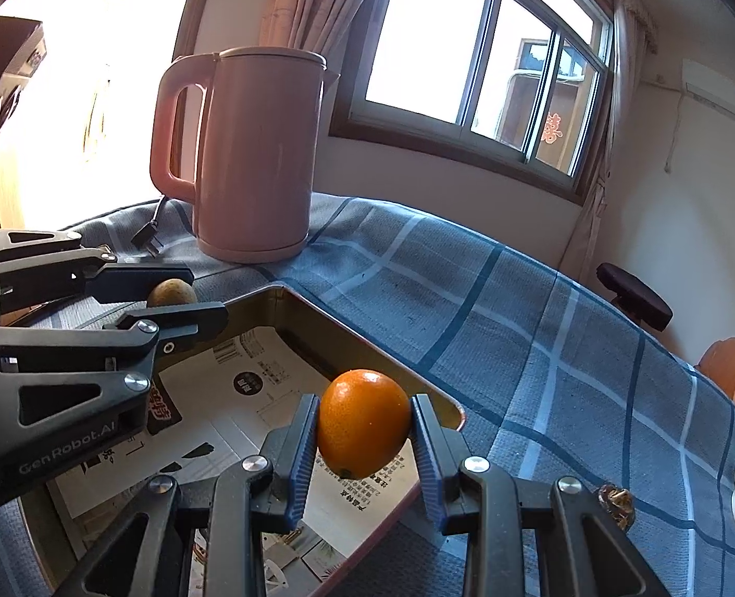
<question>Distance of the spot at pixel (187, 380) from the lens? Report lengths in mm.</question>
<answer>About 171 millimetres.</answer>
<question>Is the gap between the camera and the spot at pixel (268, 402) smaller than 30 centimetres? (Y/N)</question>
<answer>Y.</answer>
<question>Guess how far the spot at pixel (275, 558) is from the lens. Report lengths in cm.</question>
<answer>About 10.3 centimetres.</answer>
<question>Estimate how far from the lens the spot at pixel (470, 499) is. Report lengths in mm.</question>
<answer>About 65 millimetres.</answer>
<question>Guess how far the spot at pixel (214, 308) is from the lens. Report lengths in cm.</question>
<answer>About 12.6 centimetres.</answer>
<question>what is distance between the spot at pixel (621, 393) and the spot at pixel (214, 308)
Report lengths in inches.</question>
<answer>About 13.8 inches.</answer>
